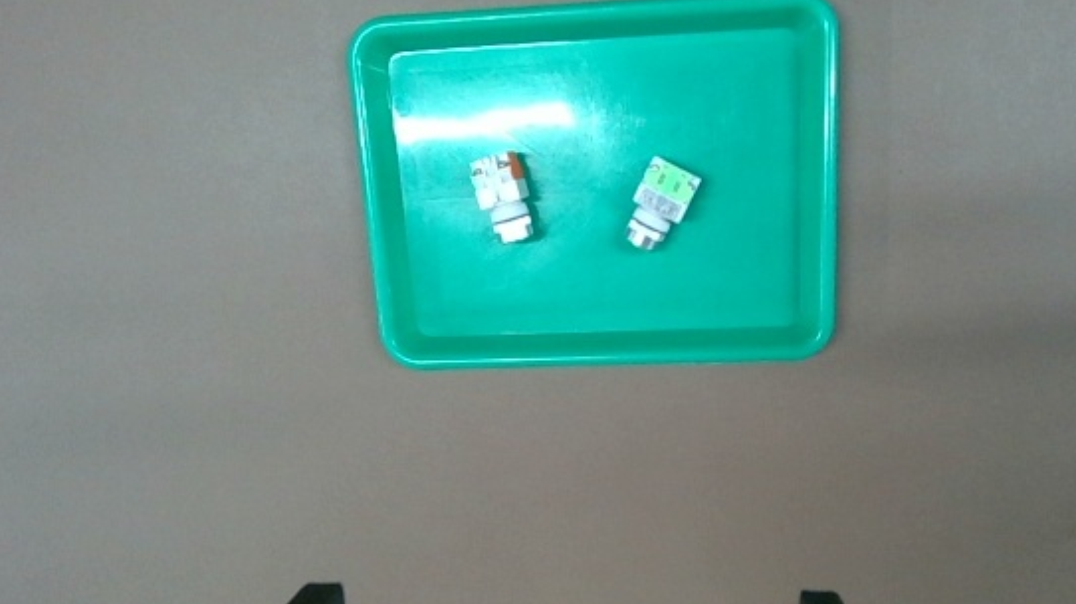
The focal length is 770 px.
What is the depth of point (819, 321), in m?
0.553
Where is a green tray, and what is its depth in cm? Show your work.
Position in the image: (714, 84)
Opposite edges: (364, 197), (835, 171)
Size in the image = √((835 − 364)² + (197 − 171)²) = 472 px
True size ≈ 33.7 cm
Depth = focal length × true size / size in the image = 770 × 33.7 / 472 = 55.0 cm
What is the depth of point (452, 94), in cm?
56.0
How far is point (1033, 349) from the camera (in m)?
0.573
